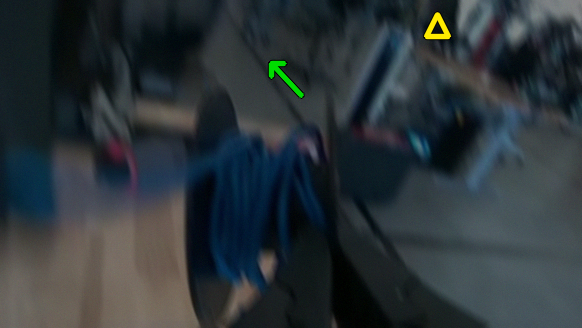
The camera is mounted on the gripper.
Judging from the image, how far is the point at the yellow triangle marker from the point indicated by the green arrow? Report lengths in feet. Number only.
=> 5.0
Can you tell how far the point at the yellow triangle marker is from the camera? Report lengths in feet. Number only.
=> 11.6
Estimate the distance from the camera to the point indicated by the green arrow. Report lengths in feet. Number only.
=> 13.5
